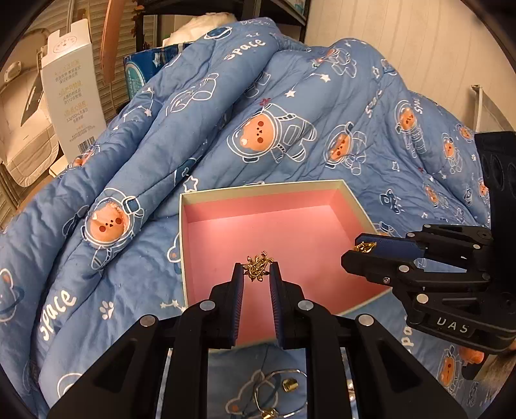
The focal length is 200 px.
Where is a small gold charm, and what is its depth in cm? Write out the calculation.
Position in the image: (255, 268)
Endpoints: (248, 276), (266, 256)
Size in pixels = √((266 - 248)² + (276 - 256)²) = 27 px
Real size ≈ 1.9 cm
Distance from the camera = focal length × real size / size in pixels = 200 × 1.9 / 27 = 14.1 cm
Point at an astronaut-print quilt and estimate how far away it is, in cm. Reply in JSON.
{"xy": [250, 105], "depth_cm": 26.6}
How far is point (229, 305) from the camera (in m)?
0.08
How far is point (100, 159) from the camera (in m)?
0.17
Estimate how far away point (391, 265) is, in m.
0.10
